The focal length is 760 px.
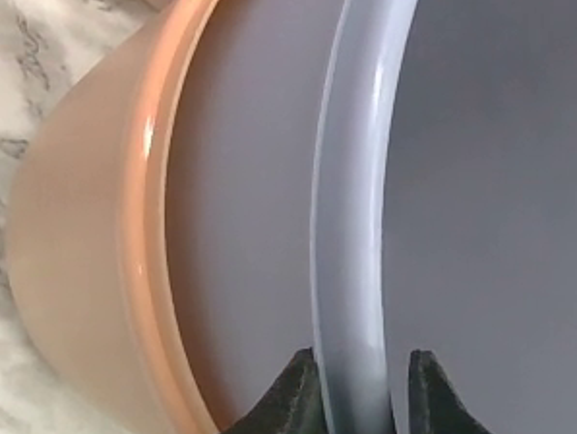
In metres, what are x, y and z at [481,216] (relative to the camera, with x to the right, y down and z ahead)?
(0.083, -0.001, 0.319)

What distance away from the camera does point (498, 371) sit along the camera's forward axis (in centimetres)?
29.1

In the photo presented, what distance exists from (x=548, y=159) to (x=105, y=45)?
0.281 metres

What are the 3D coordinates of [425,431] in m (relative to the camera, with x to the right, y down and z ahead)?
(0.018, 0.028, 0.097)

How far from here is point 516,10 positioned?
0.281 m

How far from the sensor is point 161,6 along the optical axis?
48.4 cm

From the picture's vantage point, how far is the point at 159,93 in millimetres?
209

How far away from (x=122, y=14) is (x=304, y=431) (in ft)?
1.393

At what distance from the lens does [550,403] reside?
0.907 ft

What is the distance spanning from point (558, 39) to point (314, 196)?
0.200m

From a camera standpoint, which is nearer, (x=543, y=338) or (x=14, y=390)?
(x=543, y=338)

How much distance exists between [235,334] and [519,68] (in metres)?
0.180

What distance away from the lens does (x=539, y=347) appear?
0.964ft

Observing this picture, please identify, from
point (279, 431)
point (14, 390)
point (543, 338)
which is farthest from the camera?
point (14, 390)

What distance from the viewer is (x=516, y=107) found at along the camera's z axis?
0.310 metres

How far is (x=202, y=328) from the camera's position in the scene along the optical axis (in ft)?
0.651

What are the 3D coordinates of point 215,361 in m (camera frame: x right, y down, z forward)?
(-0.018, 0.036, 0.193)

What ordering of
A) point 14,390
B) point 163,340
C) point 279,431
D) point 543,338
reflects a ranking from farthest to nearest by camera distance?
point 14,390, point 543,338, point 163,340, point 279,431

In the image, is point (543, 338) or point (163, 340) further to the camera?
point (543, 338)

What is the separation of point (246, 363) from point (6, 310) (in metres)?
0.278

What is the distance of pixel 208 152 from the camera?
0.202 meters

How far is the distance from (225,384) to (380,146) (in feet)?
0.294
